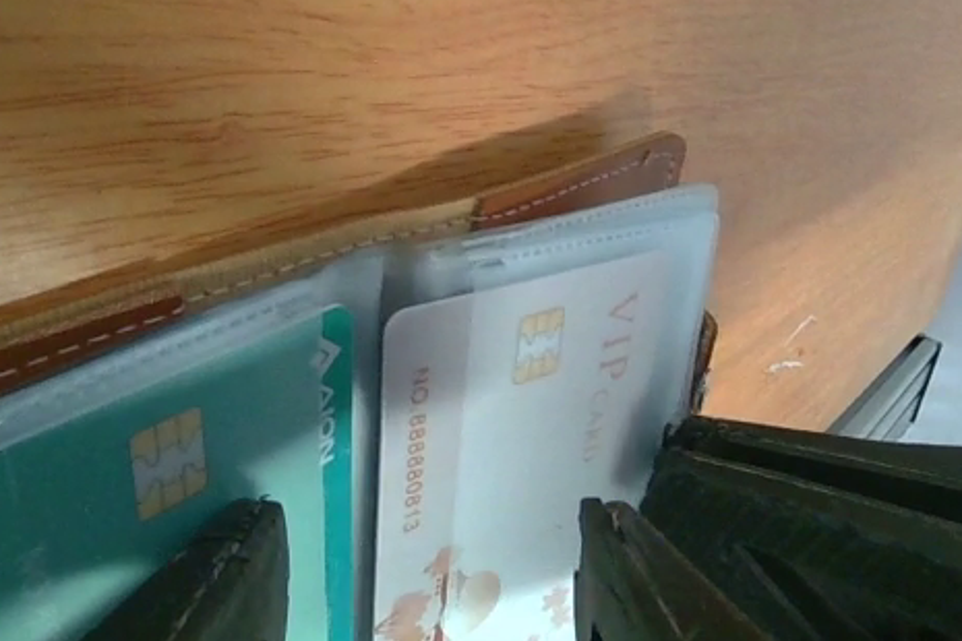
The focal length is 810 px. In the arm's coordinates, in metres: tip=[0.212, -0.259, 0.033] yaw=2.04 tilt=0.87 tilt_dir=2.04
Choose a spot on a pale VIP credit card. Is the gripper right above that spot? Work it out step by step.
Pale VIP credit card: pixel (518, 383)
Where the gripper would land: (339, 485)
Gap right in the image ≈ 0.029 m
Gap up in the image ≈ 0.003 m
Image right, in the arm's axes = (cos(yaw), sin(yaw)) = (cos(2.04), sin(2.04)) = (-0.452, 0.892)
Image up, in the arm's axes = (-sin(yaw), cos(yaw)) = (-0.892, -0.452)
Move = gap right × image right + gap up × image up = 0.029 × (-0.452, 0.892) + 0.003 × (-0.892, -0.452) = (-0.016, 0.025) m
Goal = tip + move = (0.212, -0.259) + (-0.016, 0.025) = (0.196, -0.234) m
Distance to move = √((-0.016)² + 0.025²) = 0.030 m
Lined up (within 0.02 m)? 0.030 ≥ 0.02, so no
